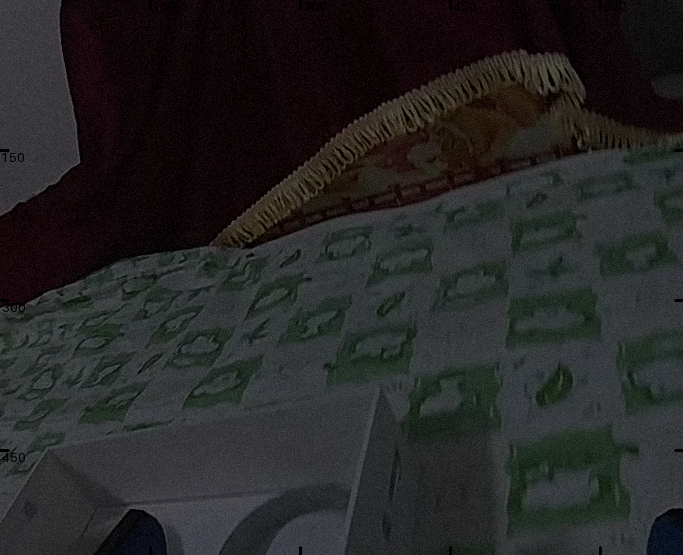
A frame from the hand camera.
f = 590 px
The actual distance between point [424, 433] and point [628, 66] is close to 332 mm.
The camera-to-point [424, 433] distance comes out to 235 mm.
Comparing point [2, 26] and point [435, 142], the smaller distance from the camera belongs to point [435, 142].
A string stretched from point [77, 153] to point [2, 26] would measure 277 mm.
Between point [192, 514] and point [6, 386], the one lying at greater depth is point [6, 386].
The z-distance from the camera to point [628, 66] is 391 mm.
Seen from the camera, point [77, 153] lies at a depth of 890 mm.
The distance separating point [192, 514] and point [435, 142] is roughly 343 mm.
